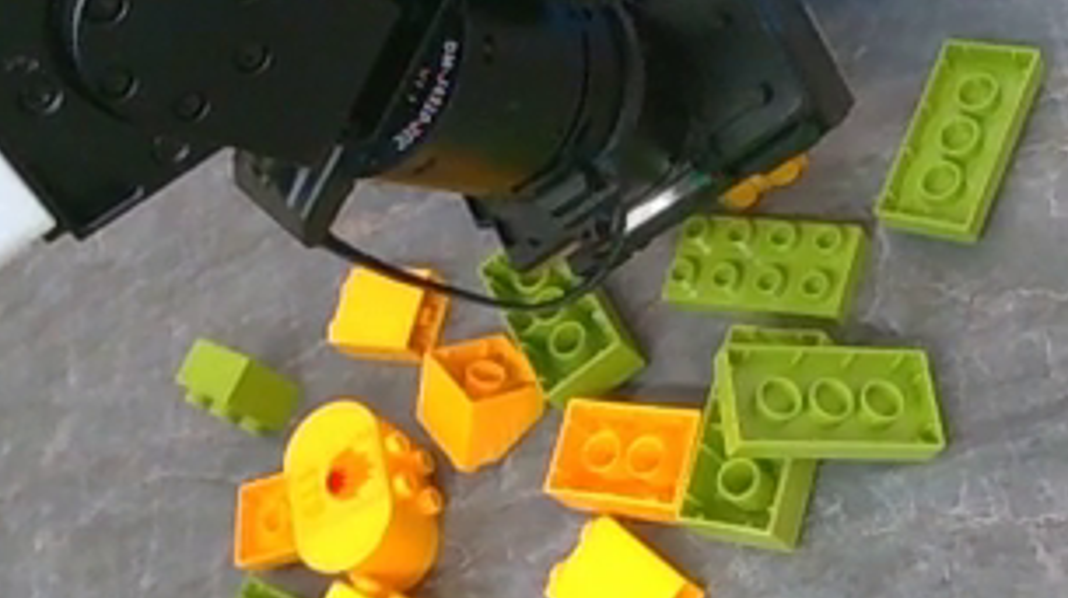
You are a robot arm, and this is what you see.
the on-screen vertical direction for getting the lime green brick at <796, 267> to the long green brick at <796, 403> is down
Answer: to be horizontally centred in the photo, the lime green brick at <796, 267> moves left.
